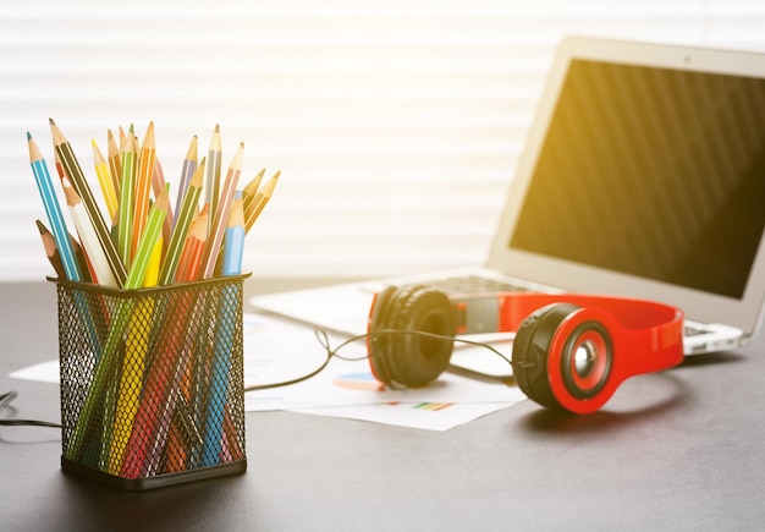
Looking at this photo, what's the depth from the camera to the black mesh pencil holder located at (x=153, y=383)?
About 93.5 cm
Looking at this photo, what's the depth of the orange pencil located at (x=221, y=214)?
About 96.6 cm
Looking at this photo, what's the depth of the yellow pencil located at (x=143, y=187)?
About 95.9 cm
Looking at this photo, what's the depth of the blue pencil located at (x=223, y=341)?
About 96.3 cm
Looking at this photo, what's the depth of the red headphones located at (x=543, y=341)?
About 105.2 cm
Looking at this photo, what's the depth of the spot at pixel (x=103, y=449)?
About 95.1 cm
